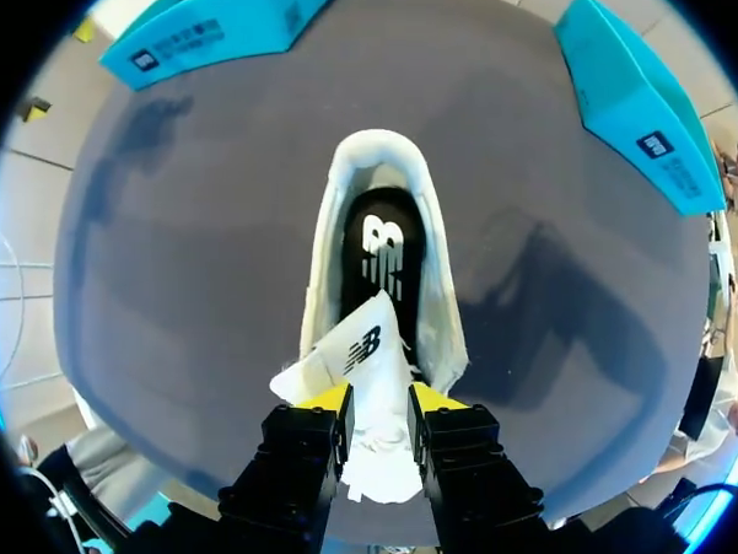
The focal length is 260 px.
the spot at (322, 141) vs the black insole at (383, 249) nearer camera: The black insole at (383, 249)
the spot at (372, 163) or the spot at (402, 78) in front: The spot at (372, 163)
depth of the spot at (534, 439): 8.5 in
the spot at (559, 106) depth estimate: 8.6 in
